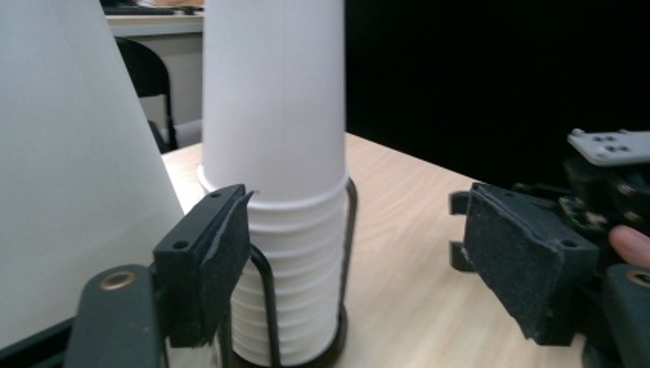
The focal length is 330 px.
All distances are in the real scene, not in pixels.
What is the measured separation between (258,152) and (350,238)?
0.107 m

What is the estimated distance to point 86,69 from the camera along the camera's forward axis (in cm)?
9.0

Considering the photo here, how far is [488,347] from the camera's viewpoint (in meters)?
0.266

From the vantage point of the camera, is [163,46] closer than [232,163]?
No

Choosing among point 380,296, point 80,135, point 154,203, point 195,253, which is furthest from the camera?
point 380,296

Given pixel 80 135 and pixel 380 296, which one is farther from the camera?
pixel 380 296

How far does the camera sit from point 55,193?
8.8 centimetres

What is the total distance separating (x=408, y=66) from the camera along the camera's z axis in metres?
1.015

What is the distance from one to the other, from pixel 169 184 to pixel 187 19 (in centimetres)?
166.8

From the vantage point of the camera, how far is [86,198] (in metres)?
0.094

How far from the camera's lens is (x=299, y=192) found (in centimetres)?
17.1

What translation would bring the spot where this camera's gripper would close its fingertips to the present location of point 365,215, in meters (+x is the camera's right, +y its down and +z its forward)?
(0.040, 0.031, 0.298)

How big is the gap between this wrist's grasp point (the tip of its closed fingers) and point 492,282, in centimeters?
4.7

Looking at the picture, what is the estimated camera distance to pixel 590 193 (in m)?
0.235

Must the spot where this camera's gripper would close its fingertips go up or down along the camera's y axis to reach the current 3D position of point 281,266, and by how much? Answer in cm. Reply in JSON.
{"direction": "down", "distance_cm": 3.8}

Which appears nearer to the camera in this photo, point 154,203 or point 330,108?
point 154,203

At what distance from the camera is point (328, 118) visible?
0.554ft

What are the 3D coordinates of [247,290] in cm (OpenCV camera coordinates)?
(-4.5, 6.1, 19.1)

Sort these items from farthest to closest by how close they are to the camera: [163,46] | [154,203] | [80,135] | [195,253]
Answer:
1. [163,46]
2. [154,203]
3. [80,135]
4. [195,253]

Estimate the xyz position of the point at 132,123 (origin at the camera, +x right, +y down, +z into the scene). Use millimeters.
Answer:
(-62, -20, 106)

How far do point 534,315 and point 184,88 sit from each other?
5.837 ft

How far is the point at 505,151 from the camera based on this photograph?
979mm

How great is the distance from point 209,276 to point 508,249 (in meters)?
0.071

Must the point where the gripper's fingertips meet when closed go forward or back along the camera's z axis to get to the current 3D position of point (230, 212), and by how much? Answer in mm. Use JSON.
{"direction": "back", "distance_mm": 25}

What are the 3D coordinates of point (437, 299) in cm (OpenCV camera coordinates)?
(10.3, 10.6, 30.4)

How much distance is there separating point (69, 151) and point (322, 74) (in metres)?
0.106

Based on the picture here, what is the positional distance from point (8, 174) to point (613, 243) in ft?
0.998
